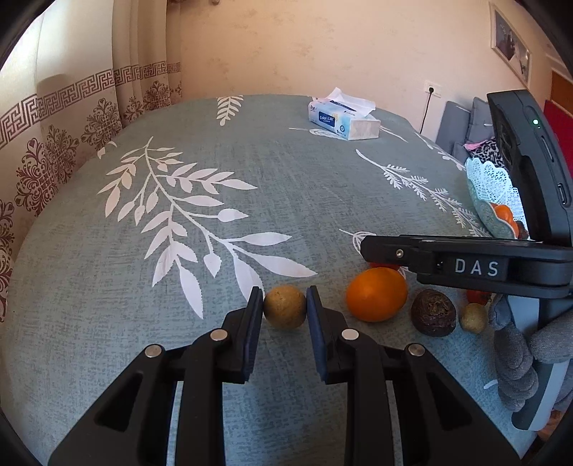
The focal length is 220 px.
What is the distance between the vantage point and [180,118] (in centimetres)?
39.4

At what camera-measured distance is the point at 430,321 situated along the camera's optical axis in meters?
0.119

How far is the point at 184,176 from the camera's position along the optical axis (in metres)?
0.247

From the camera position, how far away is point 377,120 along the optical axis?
360 mm

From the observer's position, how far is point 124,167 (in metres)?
0.250

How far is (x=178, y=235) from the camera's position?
0.182m

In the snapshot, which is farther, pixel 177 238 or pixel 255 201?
pixel 255 201

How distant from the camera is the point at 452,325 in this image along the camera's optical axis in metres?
0.114

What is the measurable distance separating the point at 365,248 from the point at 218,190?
16.3 centimetres

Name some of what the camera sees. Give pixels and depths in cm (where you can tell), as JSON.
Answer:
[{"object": "tissue box", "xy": [343, 119], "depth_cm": 34.3}, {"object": "teal leaf-print cloth", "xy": [250, 172], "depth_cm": 25.9}, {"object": "white lace basket", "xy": [491, 189]}, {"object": "dark wrinkled fruit", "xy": [433, 313], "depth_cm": 12.0}, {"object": "small tan round fruit", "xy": [285, 307], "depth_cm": 11.2}]

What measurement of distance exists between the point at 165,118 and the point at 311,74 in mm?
872

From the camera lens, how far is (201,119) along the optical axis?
391 mm

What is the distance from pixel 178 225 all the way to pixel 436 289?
0.243 m

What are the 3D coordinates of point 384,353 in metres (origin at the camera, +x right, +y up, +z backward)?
(0.037, -0.043, -0.068)

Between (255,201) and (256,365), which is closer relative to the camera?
(256,365)

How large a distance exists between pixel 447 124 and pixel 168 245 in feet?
5.844

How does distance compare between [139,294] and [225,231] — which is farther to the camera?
[225,231]

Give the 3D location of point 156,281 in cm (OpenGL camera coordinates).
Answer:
(-9.8, -3.4, -14.8)
